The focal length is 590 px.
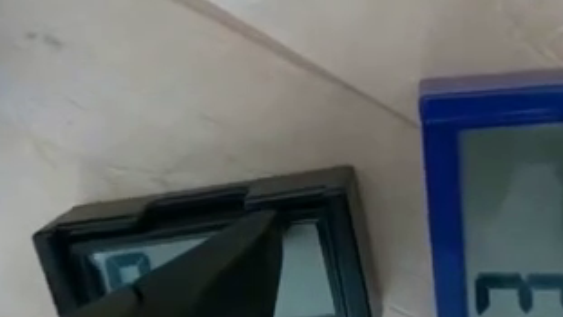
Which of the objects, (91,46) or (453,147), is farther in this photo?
(91,46)

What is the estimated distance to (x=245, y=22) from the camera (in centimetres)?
11.8

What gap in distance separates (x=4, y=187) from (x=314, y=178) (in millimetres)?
70

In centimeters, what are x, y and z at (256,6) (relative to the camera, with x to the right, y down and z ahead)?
(-0.4, -3.0, 11.7)

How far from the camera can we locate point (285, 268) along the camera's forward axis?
0.12 m

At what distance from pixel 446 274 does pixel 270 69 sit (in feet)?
0.17

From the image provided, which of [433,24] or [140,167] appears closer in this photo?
[433,24]

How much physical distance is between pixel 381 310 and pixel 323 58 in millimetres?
56

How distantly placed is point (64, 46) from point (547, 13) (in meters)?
0.10

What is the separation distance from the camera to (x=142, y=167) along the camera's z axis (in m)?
0.13

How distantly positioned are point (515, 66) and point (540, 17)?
1.0 centimetres

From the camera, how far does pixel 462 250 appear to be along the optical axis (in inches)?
4.14

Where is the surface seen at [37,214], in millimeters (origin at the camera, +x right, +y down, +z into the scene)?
(-53, 12, 142)

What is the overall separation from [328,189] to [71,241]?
0.05 meters

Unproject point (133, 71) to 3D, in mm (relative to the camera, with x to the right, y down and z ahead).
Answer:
(-29, -18, 126)

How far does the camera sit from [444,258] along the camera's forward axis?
0.11m

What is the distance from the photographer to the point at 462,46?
0.360 feet

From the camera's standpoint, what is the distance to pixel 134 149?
132 mm

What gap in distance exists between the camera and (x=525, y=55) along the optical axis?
10.7cm

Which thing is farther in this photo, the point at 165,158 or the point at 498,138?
the point at 165,158

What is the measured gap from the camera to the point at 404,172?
120mm
